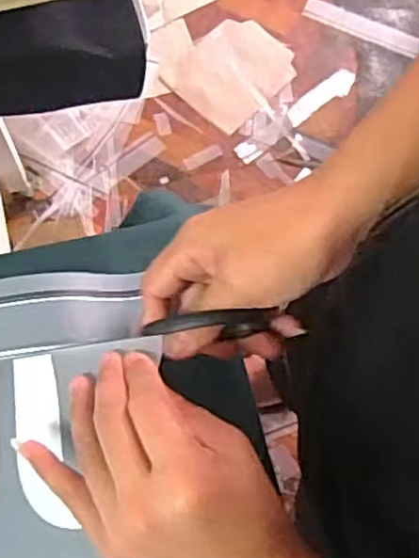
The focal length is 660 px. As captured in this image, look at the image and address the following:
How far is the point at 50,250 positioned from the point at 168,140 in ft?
3.30

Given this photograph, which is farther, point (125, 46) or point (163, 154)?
point (163, 154)

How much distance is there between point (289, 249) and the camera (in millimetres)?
334

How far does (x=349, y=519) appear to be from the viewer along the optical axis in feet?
1.46

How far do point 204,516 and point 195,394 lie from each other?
136 mm

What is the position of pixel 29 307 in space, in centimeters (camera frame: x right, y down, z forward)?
(-11.2, 1.7, 40.2)

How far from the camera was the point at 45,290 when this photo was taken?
0.40m

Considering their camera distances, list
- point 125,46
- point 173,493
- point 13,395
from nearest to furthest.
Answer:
point 173,493 → point 13,395 → point 125,46

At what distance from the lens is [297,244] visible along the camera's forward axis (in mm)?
335

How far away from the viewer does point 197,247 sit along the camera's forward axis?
0.36 meters

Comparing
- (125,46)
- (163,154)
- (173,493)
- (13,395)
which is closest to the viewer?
(173,493)

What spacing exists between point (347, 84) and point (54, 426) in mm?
1279

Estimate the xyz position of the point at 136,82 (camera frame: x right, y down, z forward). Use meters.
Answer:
(-0.059, -0.160, 0.525)

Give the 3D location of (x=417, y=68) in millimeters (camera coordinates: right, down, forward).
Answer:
(108, -111, 354)

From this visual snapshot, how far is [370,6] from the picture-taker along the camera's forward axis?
1.54 m

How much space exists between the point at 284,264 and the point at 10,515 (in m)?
0.21

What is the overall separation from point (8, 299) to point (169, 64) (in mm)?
1137

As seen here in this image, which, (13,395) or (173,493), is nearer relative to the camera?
(173,493)

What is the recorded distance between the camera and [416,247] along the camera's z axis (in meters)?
0.33

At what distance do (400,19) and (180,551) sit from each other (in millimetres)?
1488

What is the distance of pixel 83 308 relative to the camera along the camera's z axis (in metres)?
0.41

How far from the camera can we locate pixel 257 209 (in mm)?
350
